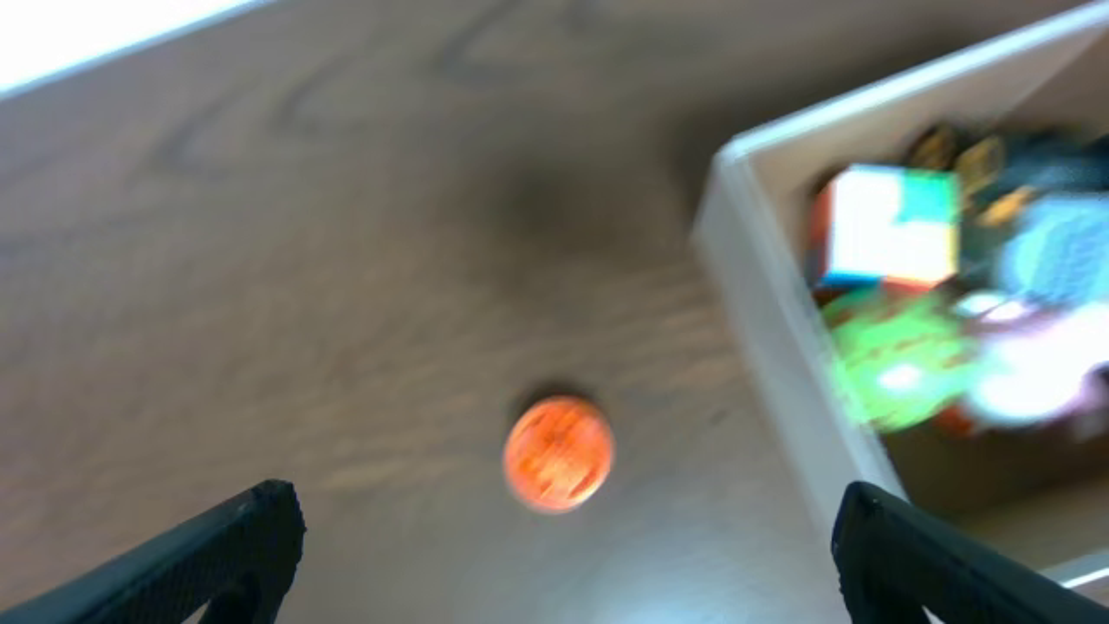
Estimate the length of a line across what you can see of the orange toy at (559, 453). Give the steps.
Actual size ~ 5.2 cm
Edges: (522, 416), (595, 490)
Apparent size = sqrt((595 - 522)**2 + (490 - 416)**2) = 104 px
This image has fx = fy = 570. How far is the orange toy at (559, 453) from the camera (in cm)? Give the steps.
Depth = focal length * actual size / apparent size = 570 * 5.2 / 104 = 28.5 cm
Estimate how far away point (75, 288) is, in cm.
36.3
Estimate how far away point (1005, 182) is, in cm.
22.8
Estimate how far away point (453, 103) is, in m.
0.36
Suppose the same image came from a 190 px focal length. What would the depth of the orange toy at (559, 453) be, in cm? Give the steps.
Depth = focal length * actual size / apparent size = 190 * 5.2 / 104 = 9.5 cm
